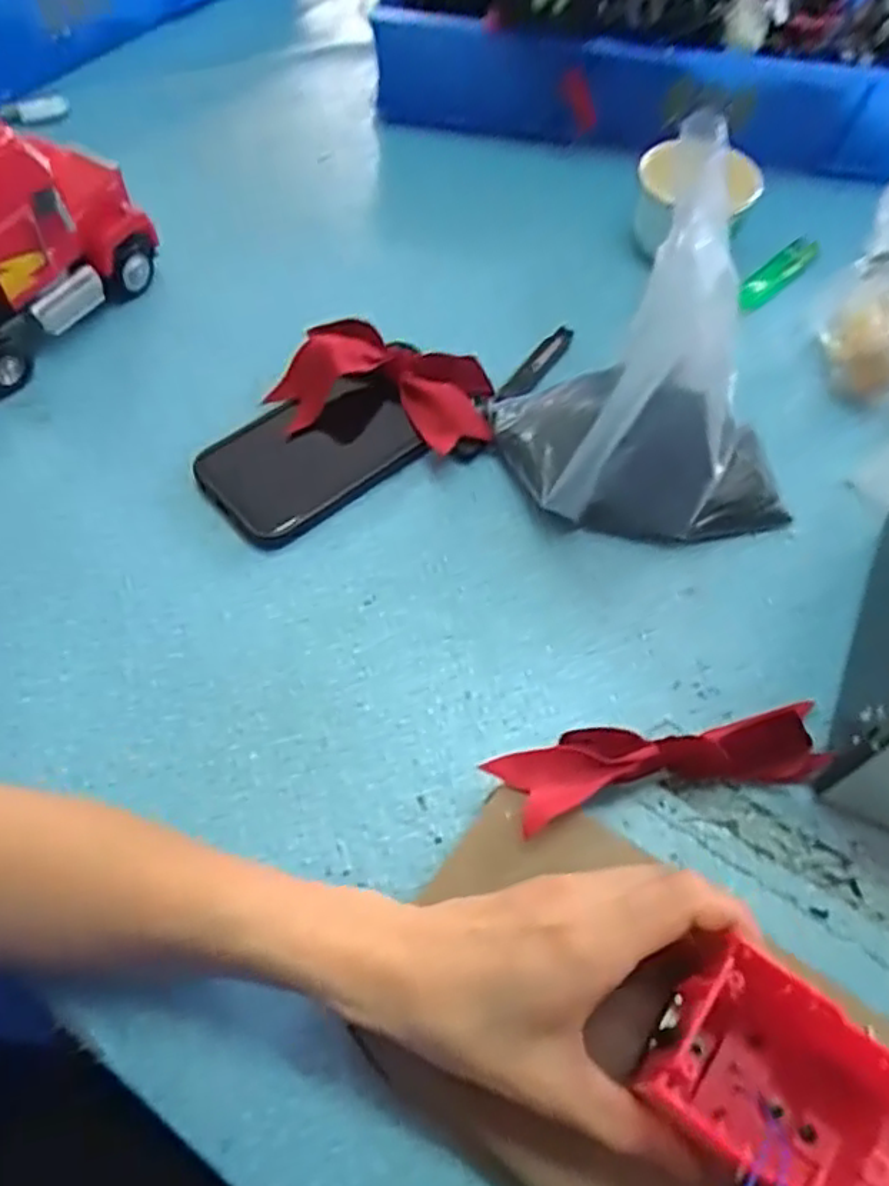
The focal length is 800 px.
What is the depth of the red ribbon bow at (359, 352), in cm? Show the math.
Edges: (264, 399), (491, 432)
Actual span ≈ 13.9 cm
Span in the image = √((491 − 264)² + (432 − 399)²) = 229 px
Distance = focal length × actual span ÷ span in the image = 800 × 13.9 ÷ 229 = 48.6 cm
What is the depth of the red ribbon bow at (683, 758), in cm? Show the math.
Edges: (480, 770), (811, 704)
Actual span ≈ 15.5 cm
Span in the image = √((811 − 480)² + (770 − 704)²) = 338 px
Distance = focal length × actual span ÷ span in the image = 800 × 15.5 ÷ 338 = 36.7 cm
